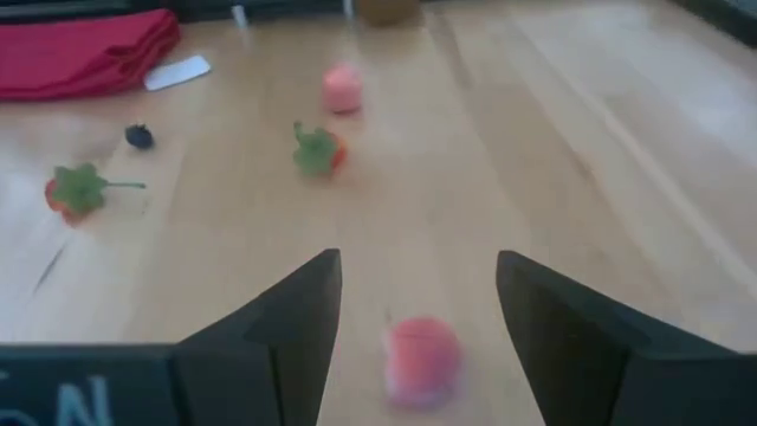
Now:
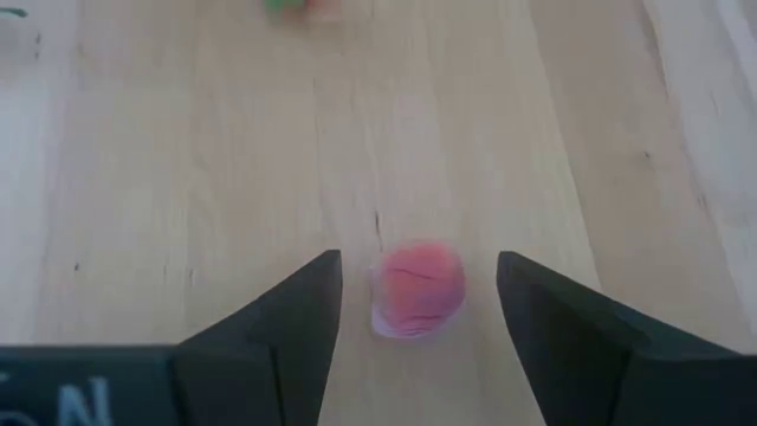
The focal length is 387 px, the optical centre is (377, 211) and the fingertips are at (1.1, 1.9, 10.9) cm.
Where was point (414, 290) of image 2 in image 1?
[417, 350]
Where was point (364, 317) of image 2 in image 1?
[379, 383]
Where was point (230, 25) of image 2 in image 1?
[278, 184]
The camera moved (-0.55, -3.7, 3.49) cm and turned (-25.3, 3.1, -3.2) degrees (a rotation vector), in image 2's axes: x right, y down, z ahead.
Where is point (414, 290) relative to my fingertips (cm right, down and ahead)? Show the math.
Match in image 1: (417, 350)
Lens distortion: small
With the camera's turn undone = (417, 350) rotated by (25.3, -3.1, 3.2) degrees = (391, 175)
Disparity in y = 175 - 290 = -115 px
Pixels from centre = 175 - 211 = -36 px
Depth = (focal length · move down - pixels from centre · move ahead) / disparity = (387 · (-3.7) - (-36) · 3.49) / (-115) = (-1431.9 - (-125.64)) / (-115) = -1306.26 / (-115) = 11.4 cm
Right of the camera = (x - centre x) · depth / focal length = (414 - 377) · 11.4 / 387 = 1.1 cm
Down from the camera = (y - centre y) · depth / focal length = (290 - 211) · 11.4 / 387 = 2.3 cm
Offset = (right, down, depth) - fingertips = (1.1, 2.3, 11.4) - (1.1, 1.9, 10.9) = (0.0, 0.4, 0.5) cm
Is that point where the fingertips would close? yes
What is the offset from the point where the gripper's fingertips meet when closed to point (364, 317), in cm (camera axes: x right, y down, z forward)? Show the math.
Match in image 1: (379, 383)
Lens distortion: small
With the camera's turn undone = (379, 383) rotated by (25.3, -3.1, 3.2) degrees = (354, 201)
Disparity in y = 201 - 317 = -116 px
Pixels from centre = 201 - 211 = -10 px
Depth = (focal length · move down - pixels from centre · move ahead) / disparity = (387 · (-3.7) - (-10) · 3.49) / (-116) = (-1431.9 - (-34.9)) / (-116) = -1397 / (-116) = 12.0 cm
Right of the camera = (x - centre x) · depth / focal length = (364 - 377) · 12.0 / 387 = -0.4 cm
Down from the camera = (y - centre y) · depth / focal length = (317 - 211) · 12.0 / 387 = 3.3 cm
Offset = (right, down, depth) - fingertips = (-0.4, 3.3, 12.0) - (1.1, 1.9, 10.9) = (-1.5, 1.4, 1.1) cm
Is that point where the fingertips would close? no
